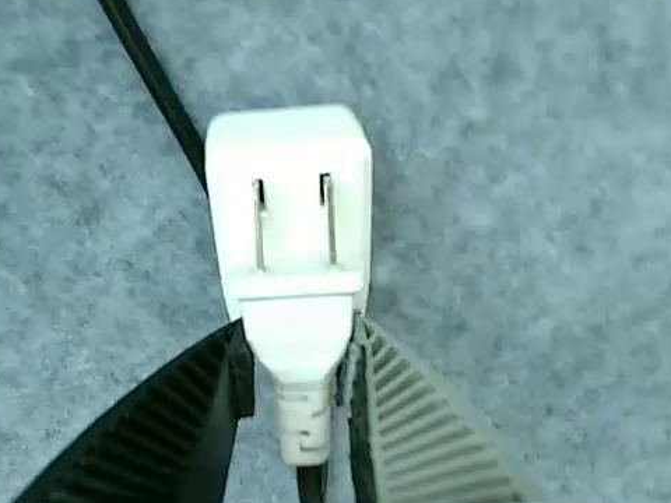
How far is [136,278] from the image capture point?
0.481 ft

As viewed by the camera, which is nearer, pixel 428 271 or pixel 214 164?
pixel 214 164

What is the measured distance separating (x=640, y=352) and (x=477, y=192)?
0.071m

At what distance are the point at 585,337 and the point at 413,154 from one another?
2.85 inches

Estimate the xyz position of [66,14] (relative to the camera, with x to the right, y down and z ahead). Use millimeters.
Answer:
(-49, -43, 113)

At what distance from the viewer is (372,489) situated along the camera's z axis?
0.086 m

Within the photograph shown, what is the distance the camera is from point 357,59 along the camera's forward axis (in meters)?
0.122

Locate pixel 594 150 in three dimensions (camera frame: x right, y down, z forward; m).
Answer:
(0.054, -0.021, 0.137)

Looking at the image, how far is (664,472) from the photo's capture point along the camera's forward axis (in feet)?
0.669

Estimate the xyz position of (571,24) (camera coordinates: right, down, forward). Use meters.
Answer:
(0.044, -0.042, 0.122)

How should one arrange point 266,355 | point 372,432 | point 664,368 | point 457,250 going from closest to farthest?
point 372,432 < point 266,355 < point 457,250 < point 664,368

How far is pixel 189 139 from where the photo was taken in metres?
0.127

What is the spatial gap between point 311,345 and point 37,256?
0.226 ft

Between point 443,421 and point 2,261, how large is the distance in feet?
0.344

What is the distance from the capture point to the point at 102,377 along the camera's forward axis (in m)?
0.163

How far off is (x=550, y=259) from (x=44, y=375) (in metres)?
0.131

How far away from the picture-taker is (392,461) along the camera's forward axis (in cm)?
9.1

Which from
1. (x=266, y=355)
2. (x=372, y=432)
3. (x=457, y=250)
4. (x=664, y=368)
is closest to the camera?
(x=372, y=432)

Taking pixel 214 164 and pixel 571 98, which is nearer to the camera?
pixel 214 164

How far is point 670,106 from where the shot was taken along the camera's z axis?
0.436 feet

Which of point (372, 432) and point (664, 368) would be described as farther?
point (664, 368)

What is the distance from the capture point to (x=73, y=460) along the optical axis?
0.088 meters

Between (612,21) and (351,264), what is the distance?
2.62 inches
